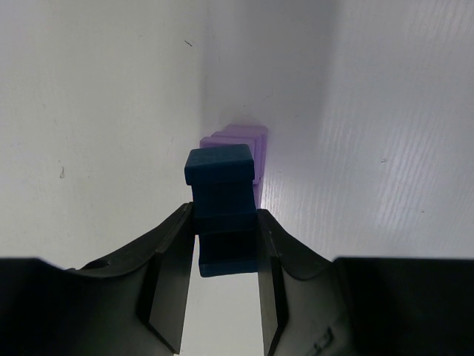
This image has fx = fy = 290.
1. Measure the gap from the fingertips to the dark blue notched block at (224, 163). Tell me briefly.
About 3.4 cm straight-line.
